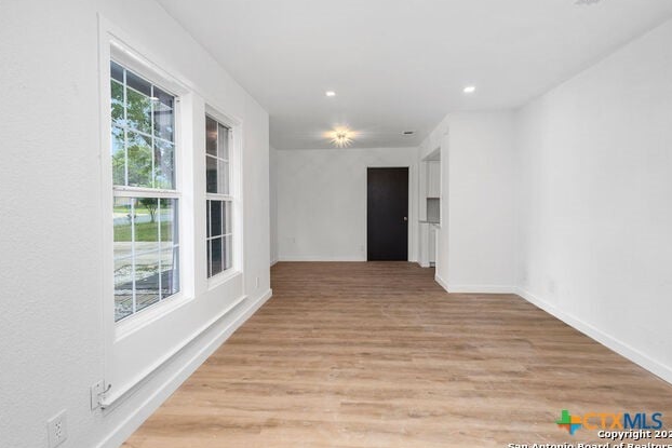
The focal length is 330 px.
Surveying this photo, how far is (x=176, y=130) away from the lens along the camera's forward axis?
2541 millimetres

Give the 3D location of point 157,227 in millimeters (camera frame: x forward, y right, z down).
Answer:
(2319, -1253, 22)

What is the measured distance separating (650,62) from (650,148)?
0.66 metres

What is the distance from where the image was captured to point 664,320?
240cm

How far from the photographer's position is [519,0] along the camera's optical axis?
83.9 inches

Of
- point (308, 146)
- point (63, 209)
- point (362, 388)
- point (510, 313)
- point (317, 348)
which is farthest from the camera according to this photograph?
point (308, 146)

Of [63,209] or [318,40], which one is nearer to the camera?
[63,209]

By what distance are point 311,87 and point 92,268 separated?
111 inches

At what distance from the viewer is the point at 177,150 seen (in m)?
2.55

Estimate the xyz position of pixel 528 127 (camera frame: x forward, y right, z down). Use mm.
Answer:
(4260, 2506, -1250)

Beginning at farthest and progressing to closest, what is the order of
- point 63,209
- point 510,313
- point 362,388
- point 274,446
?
1. point 510,313
2. point 362,388
3. point 274,446
4. point 63,209

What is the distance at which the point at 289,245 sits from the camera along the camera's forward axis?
25.5 ft

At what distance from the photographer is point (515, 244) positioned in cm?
466

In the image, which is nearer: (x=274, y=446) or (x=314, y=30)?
(x=274, y=446)

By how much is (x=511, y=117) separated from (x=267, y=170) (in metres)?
3.50

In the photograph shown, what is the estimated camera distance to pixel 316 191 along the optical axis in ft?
25.0

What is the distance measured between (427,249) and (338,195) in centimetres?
231

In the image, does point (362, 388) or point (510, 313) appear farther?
point (510, 313)

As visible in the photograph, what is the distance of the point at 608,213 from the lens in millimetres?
2915

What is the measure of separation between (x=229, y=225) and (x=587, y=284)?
144 inches

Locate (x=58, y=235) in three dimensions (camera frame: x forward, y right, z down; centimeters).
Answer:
(142, -119, 5)

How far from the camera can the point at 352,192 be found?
24.8ft

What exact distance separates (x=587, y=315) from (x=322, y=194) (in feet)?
17.9
